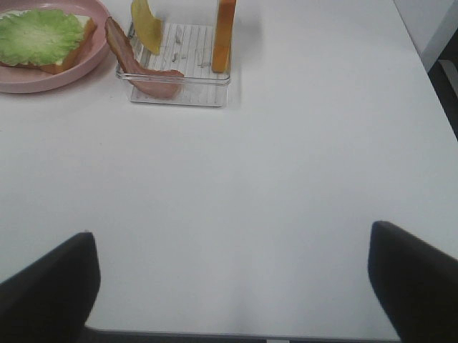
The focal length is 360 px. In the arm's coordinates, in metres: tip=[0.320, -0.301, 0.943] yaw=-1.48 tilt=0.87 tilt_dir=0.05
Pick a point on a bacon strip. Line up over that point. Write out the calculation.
Bacon strip: at (118, 42)
Going straight down, the gripper lands at: (210, 315)
Gap right in the picture ~ -0.112 m
Gap up in the picture ~ 0.283 m
Picture right, in the arm's axes = (cos(yaw), sin(yaw)) = (cos(-1.48), sin(-1.48)) = (0.091, -0.996)
Picture up, in the arm's axes = (-sin(yaw), cos(yaw)) = (0.996, 0.091)
Move = gap right * picture right + gap up * picture up = -0.112 * (0.091, -0.996) + 0.283 * (0.996, 0.091) = (0.272, 0.137) m
Goal = tip + move = (0.320, -0.301) + (0.272, 0.137) = (0.592, -0.164) m
Length of the move = sqrt(0.272**2 + 0.137**2) = 0.305 m
Lined up before the move (within 0.02 m)? 0.305 >= 0.02, so no
